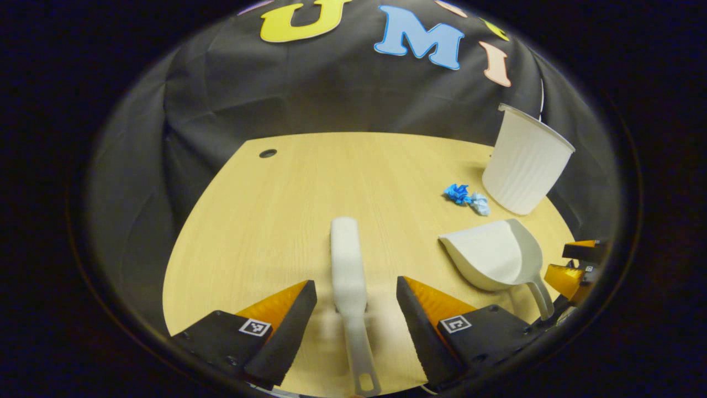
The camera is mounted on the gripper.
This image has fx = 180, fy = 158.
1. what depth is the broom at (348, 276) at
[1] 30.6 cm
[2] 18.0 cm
2
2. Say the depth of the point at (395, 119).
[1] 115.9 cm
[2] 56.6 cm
2
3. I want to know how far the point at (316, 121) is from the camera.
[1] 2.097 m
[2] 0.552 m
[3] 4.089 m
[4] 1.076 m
2
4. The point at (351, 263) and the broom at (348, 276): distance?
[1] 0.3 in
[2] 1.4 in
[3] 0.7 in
3
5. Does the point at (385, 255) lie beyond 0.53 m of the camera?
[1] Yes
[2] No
2
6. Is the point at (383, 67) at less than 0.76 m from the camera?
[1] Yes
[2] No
1
